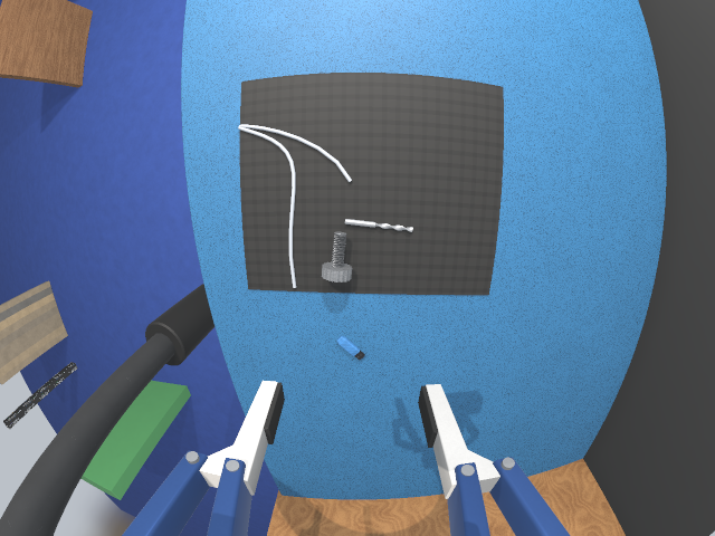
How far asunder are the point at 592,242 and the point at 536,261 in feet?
0.379

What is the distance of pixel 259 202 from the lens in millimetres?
374

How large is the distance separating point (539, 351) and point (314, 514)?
0.618 meters

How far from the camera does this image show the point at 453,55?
30.6 centimetres

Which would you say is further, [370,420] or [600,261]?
[370,420]

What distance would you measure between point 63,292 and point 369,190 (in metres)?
2.407

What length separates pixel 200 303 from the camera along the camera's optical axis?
52.5cm

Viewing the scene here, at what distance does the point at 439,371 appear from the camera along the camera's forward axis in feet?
1.462

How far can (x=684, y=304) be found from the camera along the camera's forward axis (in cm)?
30.0

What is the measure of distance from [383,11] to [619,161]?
42.4 cm

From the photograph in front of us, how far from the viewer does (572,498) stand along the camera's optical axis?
44.1 centimetres

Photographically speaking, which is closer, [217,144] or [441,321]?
[217,144]

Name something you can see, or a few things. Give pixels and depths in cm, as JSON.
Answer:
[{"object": "bolt", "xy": [336, 266], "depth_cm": 37.0}, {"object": "plug", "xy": [350, 347], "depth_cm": 42.7}]

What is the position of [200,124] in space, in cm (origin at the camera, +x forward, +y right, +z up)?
(34.4, -21.9, 20.1)

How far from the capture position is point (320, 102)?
33.3 centimetres

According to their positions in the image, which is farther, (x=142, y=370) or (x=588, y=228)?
(x=588, y=228)

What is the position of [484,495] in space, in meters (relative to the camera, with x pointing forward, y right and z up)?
(0.536, 0.312, -0.559)

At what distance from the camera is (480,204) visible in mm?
364
